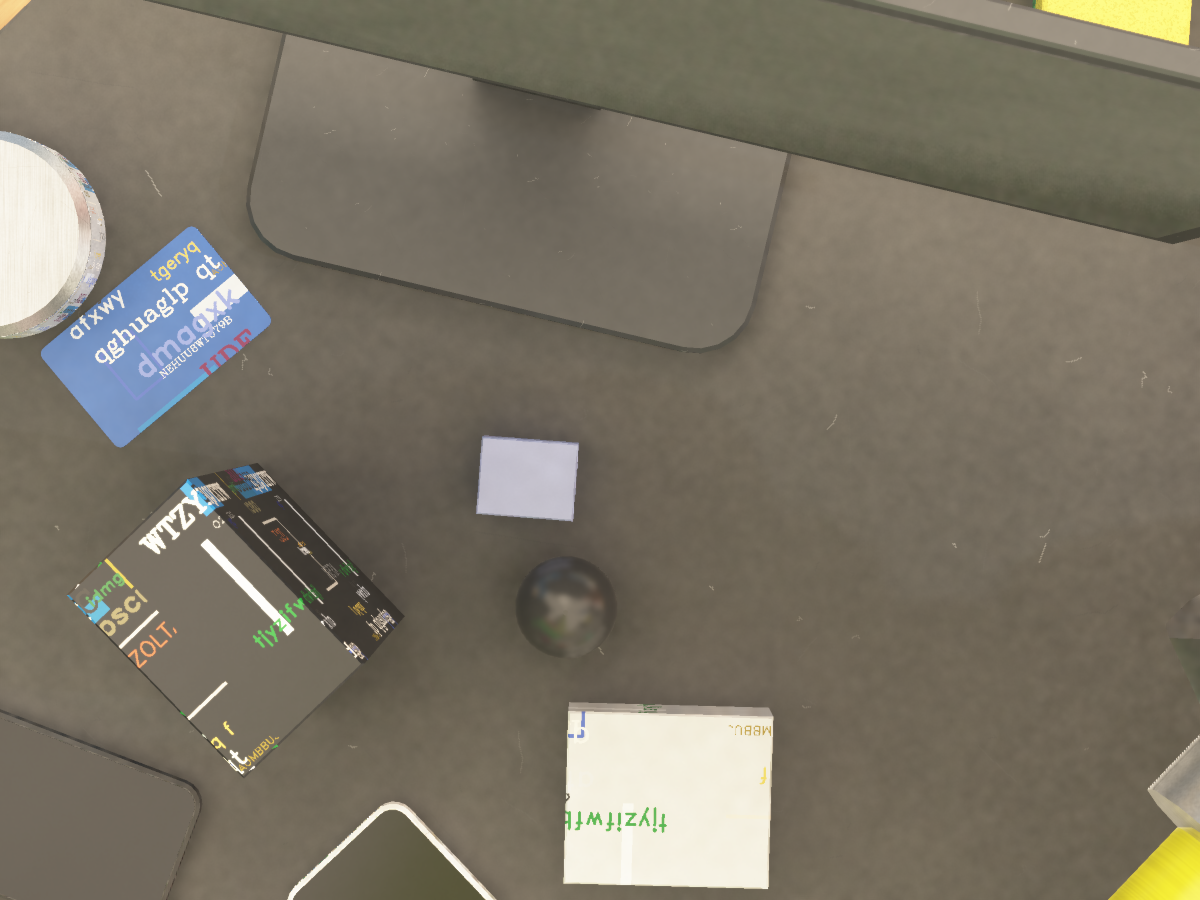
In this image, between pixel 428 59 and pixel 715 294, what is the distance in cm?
17.8

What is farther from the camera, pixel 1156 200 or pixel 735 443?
pixel 735 443

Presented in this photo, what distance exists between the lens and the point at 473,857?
3.046ft

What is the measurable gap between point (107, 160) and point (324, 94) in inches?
3.85

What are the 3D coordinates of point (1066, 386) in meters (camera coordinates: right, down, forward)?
(0.199, -0.027, 0.922)

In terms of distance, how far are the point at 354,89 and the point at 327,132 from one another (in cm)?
2.1

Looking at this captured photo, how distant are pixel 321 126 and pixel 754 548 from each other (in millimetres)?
256

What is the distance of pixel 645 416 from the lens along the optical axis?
923 mm

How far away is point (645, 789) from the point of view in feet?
2.955

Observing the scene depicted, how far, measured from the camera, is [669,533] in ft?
3.032

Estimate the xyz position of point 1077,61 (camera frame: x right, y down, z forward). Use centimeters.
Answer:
(11.5, -9.4, 52.1)

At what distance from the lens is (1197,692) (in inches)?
28.72

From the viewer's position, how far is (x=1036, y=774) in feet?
3.042

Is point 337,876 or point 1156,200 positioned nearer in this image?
point 1156,200

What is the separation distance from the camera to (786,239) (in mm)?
920

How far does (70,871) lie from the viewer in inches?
36.24

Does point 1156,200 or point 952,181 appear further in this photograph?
point 952,181
